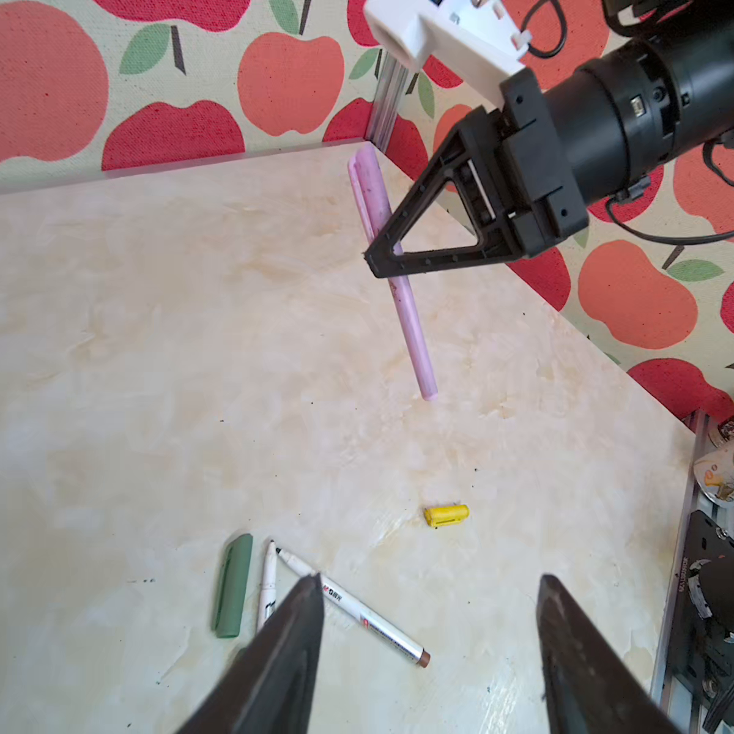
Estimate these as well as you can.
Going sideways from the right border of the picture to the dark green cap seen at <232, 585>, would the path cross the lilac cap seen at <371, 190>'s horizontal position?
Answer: yes
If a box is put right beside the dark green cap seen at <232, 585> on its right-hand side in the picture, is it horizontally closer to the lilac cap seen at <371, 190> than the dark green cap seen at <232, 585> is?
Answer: yes
